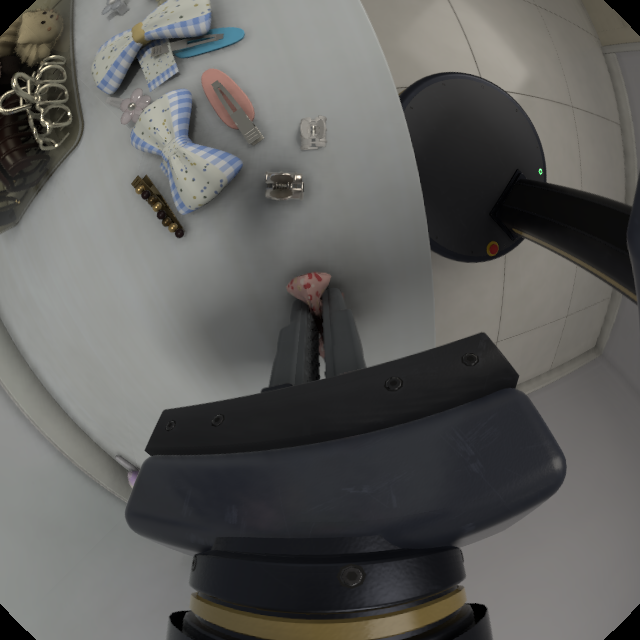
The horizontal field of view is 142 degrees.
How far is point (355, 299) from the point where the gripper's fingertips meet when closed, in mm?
25

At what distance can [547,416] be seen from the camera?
1073 mm

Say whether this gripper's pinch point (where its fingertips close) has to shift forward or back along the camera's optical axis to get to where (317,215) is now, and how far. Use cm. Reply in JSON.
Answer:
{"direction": "back", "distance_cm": 1.9}

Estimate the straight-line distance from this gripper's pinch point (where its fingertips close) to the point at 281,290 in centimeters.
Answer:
2.7

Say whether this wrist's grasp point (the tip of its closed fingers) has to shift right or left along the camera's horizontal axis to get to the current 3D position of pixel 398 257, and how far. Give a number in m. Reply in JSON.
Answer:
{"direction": "right", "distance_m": 0.048}

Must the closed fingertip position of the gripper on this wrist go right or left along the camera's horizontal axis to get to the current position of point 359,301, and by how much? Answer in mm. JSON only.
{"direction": "right", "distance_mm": 25}

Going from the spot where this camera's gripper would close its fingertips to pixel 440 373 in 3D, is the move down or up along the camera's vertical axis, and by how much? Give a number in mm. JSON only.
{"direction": "down", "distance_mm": 21}

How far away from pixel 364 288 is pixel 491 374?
11.6cm

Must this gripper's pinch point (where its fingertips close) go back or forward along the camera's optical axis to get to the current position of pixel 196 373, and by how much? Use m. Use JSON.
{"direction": "forward", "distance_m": 0.042}

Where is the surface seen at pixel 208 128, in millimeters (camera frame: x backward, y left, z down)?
(-107, 62, -107)

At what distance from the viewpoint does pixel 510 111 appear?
41.2 cm

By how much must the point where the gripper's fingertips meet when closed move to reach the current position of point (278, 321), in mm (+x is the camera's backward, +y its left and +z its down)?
(-17, 28, 9)

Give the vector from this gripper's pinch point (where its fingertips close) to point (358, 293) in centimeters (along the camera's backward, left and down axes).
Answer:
(-0.7, -2.4, -0.9)

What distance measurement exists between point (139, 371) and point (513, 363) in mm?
1711

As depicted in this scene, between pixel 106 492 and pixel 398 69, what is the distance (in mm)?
1371

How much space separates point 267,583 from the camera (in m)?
0.022

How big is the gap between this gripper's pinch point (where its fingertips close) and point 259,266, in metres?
0.045

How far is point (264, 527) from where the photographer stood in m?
0.037

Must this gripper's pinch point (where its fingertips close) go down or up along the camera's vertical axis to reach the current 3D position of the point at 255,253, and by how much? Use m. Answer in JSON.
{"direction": "up", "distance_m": 0.032}

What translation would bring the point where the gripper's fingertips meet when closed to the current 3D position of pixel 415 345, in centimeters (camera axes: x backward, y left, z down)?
(-2.9, -7.2, 2.7)
